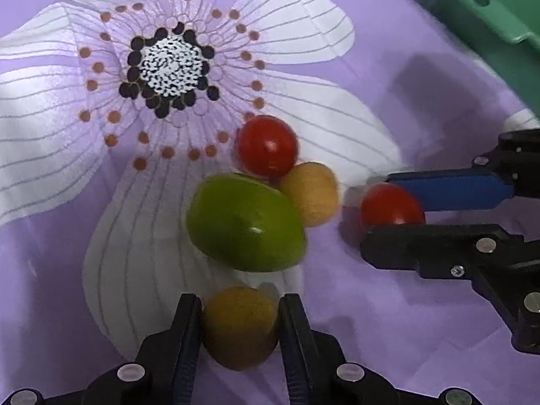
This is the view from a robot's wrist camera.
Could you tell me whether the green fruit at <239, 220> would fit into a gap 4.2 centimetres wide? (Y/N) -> Y
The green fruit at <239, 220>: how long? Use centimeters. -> 4 centimetres
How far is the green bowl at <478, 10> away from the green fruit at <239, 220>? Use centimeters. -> 19 centimetres
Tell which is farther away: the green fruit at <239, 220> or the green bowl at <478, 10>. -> The green bowl
